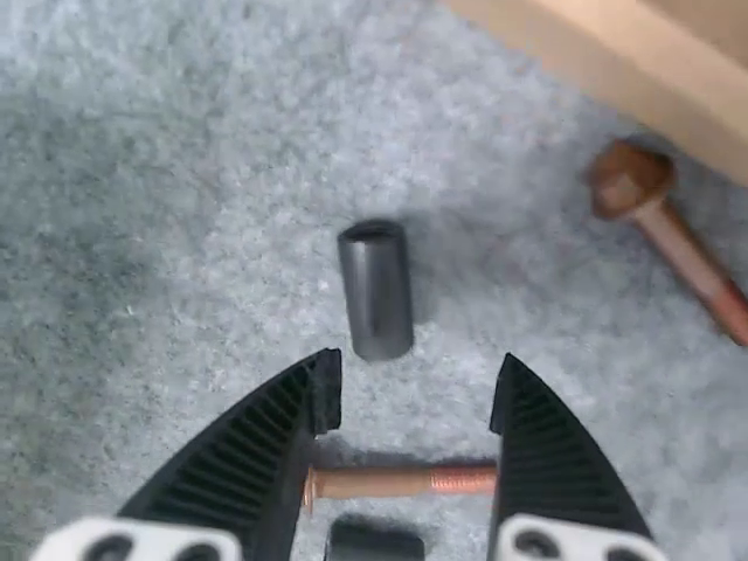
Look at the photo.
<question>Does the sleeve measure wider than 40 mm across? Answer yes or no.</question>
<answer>no</answer>
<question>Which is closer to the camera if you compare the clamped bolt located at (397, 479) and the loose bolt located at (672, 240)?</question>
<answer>the loose bolt</answer>
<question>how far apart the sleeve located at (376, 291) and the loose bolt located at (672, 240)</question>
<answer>76 mm</answer>
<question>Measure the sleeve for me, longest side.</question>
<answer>38 mm</answer>
